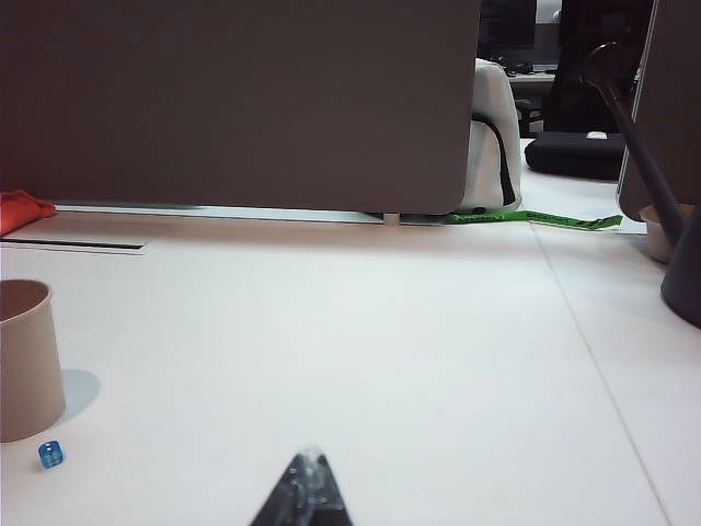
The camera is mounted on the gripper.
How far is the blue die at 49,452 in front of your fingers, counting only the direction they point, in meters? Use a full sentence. For the fingertips to be even with the blue die at 49,452, the arm must advance 0.140 m.
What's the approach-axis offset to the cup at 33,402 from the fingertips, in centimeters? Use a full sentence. The forward offset of the cup at 33,402 from the gripper's fingertips along the approach axis is 17.1 cm.
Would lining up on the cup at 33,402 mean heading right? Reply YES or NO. NO.
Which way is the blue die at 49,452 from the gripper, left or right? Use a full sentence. To reach the blue die at 49,452, the hand has to go left.
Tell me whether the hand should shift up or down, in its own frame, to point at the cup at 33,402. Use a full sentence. In gripper coordinates, the vertical direction toward the cup at 33,402 is down.
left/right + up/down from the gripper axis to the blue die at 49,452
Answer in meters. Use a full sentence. The alignment correction needed for the blue die at 49,452 in the gripper's frame is 0.188 m to the left and 0.186 m down.
